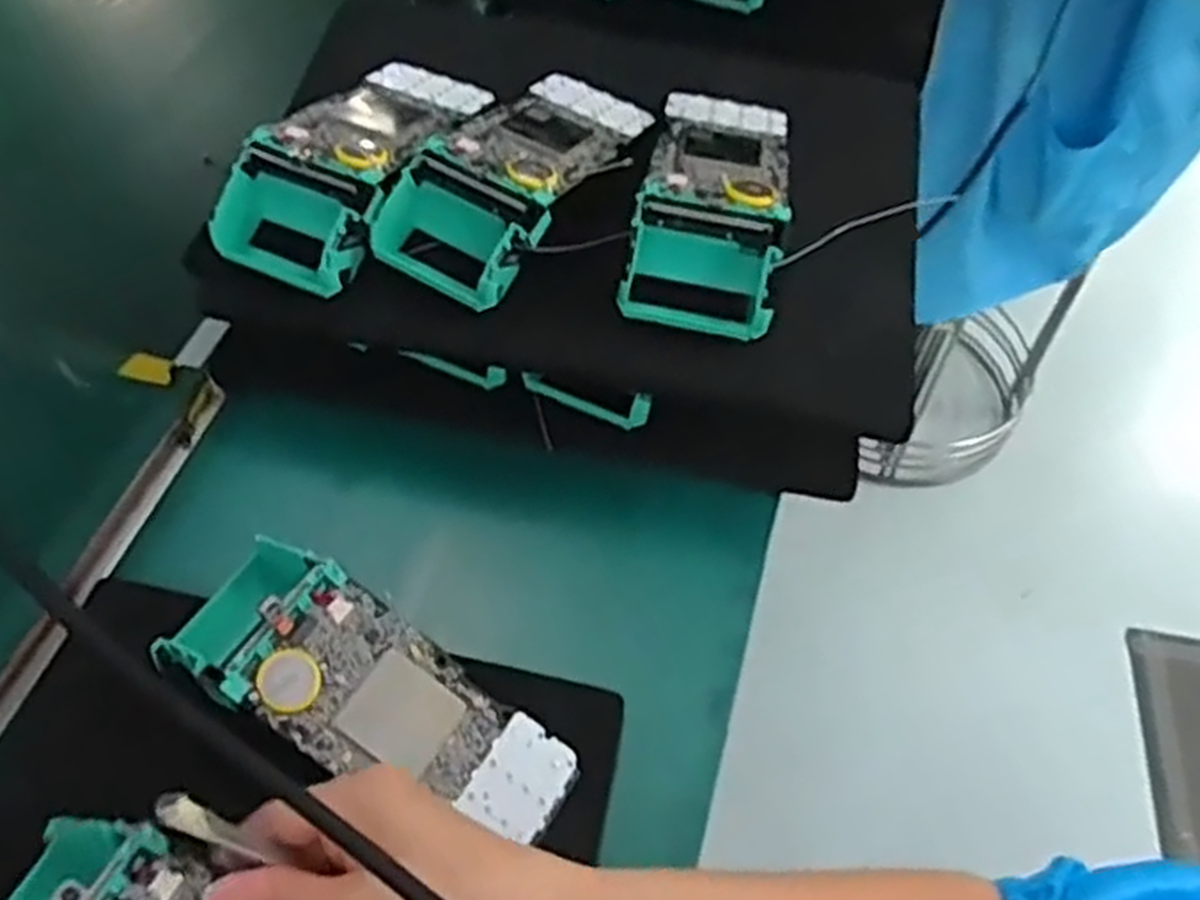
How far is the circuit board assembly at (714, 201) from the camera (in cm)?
51.1
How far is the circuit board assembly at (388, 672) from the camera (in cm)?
42.9
